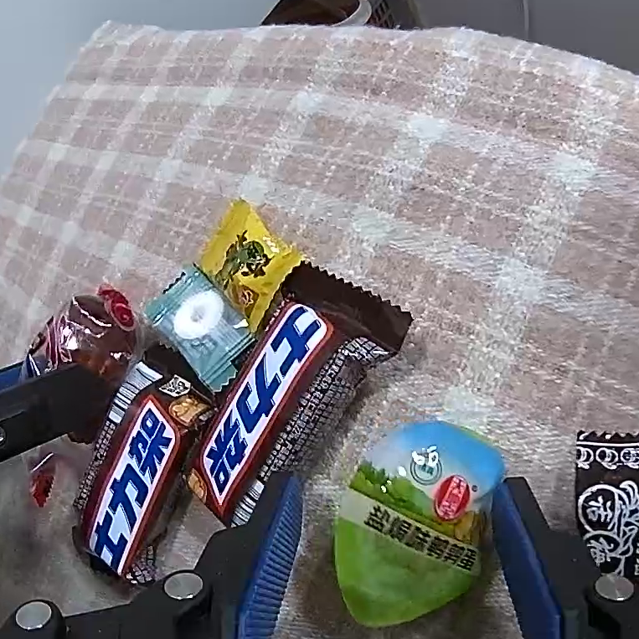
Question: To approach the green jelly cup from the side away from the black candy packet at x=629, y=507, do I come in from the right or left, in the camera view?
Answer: left

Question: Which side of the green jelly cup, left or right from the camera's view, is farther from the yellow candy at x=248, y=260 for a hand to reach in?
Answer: right

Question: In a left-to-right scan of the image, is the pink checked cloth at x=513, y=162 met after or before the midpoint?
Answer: after

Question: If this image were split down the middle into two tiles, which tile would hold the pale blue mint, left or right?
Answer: left

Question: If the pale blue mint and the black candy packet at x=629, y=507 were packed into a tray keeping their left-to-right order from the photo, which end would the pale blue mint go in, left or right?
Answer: left

